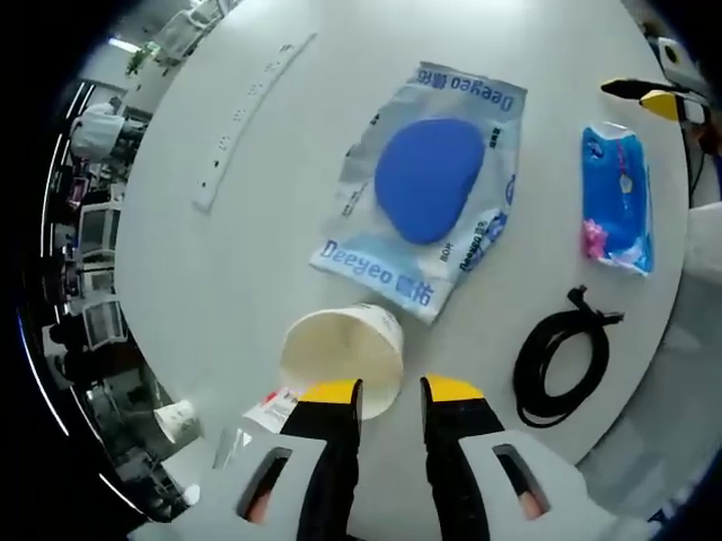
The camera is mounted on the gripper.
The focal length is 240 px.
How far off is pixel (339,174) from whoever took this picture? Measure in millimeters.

197 millimeters.

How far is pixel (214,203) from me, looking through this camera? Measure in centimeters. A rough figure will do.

24 centimeters.

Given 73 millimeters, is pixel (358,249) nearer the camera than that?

No.

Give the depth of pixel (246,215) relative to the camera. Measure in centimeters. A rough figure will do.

22 centimeters.

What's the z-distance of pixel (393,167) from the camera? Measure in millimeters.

172 millimeters.

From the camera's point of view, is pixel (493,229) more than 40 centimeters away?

No.

